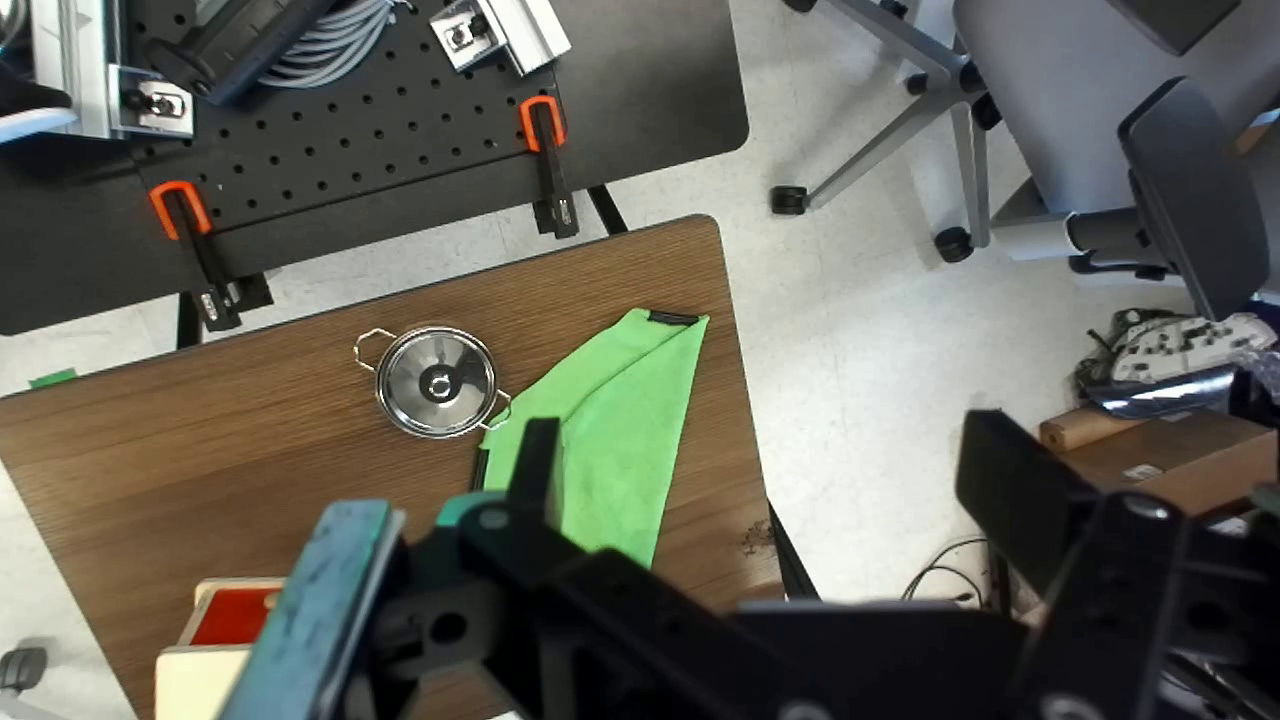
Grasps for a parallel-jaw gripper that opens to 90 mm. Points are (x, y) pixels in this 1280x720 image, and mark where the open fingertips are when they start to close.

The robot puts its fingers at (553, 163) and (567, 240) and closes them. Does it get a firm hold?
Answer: No

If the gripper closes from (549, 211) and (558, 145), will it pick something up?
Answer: No

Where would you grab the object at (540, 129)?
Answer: [[527, 175], [570, 165]]

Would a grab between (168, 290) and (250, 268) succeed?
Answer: Yes

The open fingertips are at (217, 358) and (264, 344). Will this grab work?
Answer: No

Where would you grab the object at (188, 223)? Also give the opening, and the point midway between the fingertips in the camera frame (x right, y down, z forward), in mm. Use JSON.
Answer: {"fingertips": [[175, 264], [225, 251]], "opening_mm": 35, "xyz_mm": [-324, -77, 541]}

